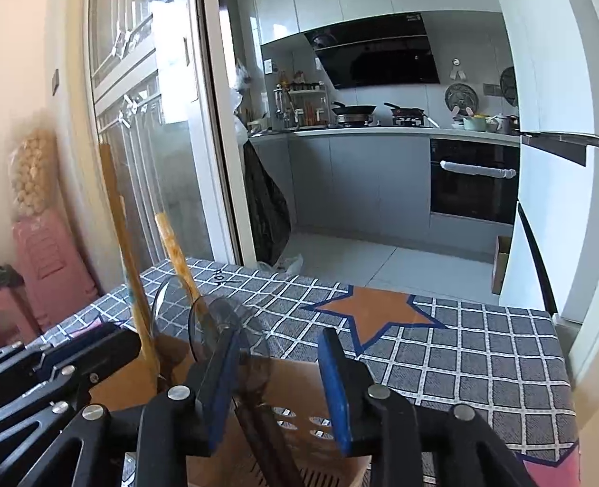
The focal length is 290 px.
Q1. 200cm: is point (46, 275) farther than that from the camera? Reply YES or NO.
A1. NO.

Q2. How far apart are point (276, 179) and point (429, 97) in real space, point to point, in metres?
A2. Approx. 1.316m.

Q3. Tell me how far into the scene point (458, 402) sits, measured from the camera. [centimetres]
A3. Approx. 22.1cm.

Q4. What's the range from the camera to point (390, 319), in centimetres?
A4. Approx. 36.0cm.

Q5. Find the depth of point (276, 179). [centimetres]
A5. Approx. 208.6cm.

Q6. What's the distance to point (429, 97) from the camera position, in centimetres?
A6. Approx. 180.4cm.

